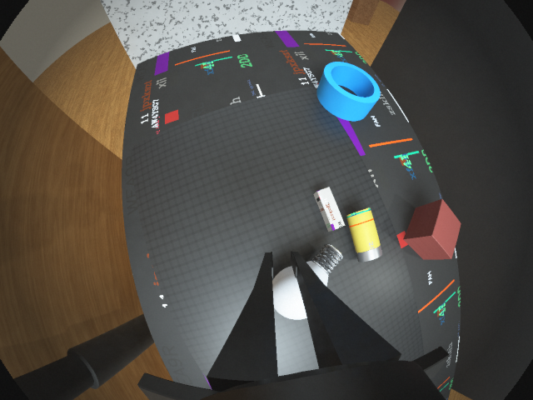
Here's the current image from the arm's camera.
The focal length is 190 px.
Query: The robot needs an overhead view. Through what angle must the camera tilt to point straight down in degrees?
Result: 14°
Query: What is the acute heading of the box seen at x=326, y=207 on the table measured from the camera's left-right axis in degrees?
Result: 70°
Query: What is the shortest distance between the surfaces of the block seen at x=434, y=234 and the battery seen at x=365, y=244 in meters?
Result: 0.061 m
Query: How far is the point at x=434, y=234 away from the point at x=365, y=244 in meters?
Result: 0.101 m
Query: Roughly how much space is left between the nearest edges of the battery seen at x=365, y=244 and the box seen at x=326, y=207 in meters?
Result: 0.007 m
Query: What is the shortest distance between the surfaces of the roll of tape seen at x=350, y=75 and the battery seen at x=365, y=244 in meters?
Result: 0.149 m
